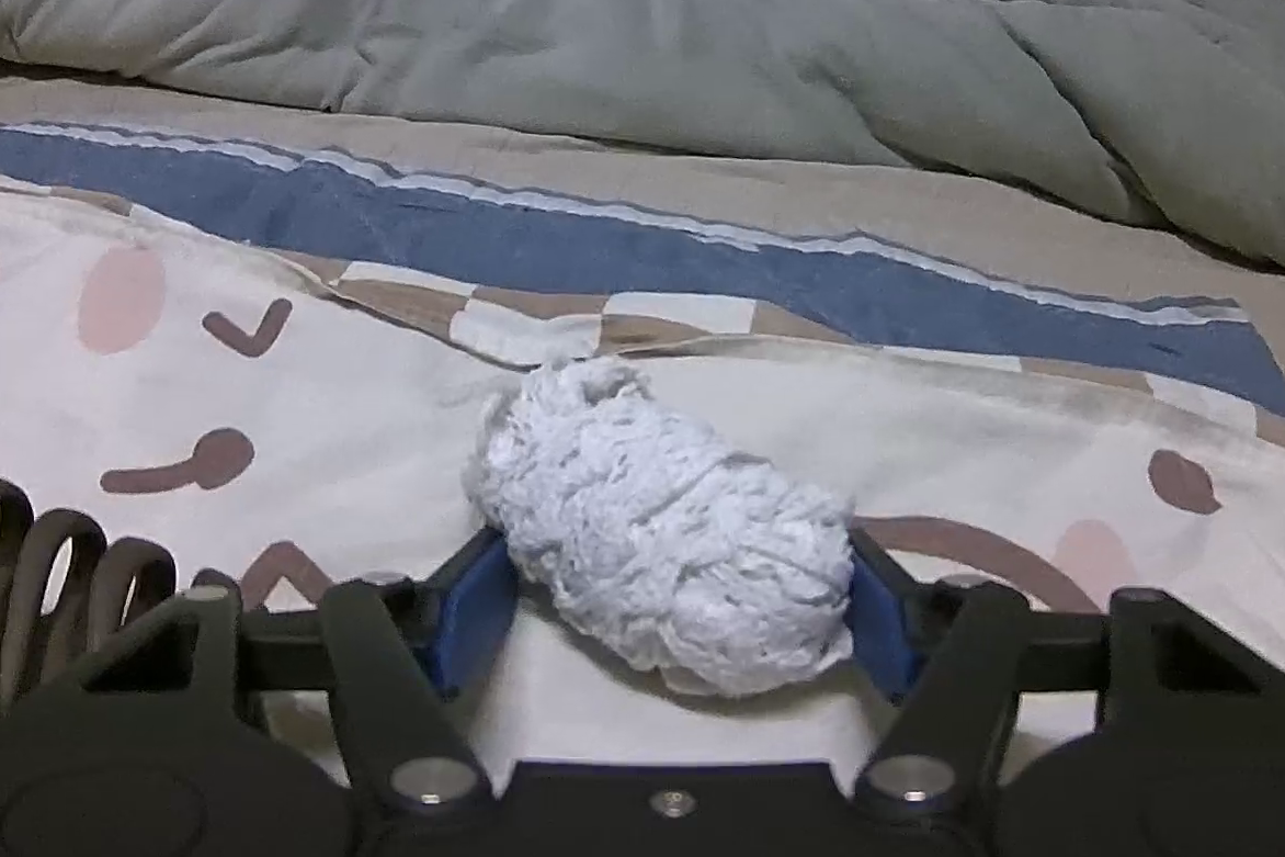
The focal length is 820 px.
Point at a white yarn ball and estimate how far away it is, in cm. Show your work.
Location: (677, 549)
Endpoints: (600, 640), (727, 442)
Size in pixels = √((727 - 600)² + (640 - 442)²) = 235 px
Physical size ≈ 4.1 cm
Distance from the camera = focal length × physical size / size in pixels = 820 × 4.1 / 235 = 14.3 cm
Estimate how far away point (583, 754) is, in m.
0.126
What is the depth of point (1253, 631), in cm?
14.9
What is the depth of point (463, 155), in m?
0.342
